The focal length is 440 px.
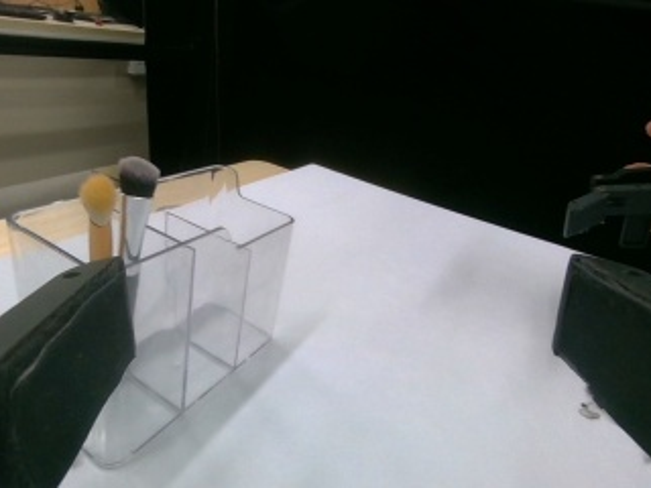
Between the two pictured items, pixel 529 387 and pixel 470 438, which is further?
pixel 529 387

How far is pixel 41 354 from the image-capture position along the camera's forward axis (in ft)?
0.192

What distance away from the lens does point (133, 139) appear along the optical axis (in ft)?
5.752

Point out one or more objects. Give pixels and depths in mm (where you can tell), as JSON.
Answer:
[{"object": "clear box", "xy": [163, 306]}, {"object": "orange-tipped brush", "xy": [100, 208], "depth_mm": 115}]

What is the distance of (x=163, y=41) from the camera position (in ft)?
4.112

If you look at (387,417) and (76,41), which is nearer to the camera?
(387,417)

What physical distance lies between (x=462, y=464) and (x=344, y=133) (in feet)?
4.008

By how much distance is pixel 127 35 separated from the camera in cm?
148.0

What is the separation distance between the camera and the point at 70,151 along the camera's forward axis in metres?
1.517

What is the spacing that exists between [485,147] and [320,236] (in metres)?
0.880

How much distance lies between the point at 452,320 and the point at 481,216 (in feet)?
3.130

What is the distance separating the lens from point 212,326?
0.211 m

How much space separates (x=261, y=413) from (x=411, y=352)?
0.119 metres

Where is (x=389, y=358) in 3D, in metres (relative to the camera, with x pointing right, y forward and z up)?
(0.042, 0.293, -0.075)

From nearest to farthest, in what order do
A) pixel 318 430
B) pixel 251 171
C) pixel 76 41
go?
pixel 318 430 → pixel 251 171 → pixel 76 41

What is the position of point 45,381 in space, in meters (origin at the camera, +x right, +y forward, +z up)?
(-0.039, 0.059, -0.019)

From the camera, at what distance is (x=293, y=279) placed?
0.360 metres

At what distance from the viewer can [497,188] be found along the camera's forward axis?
1191mm
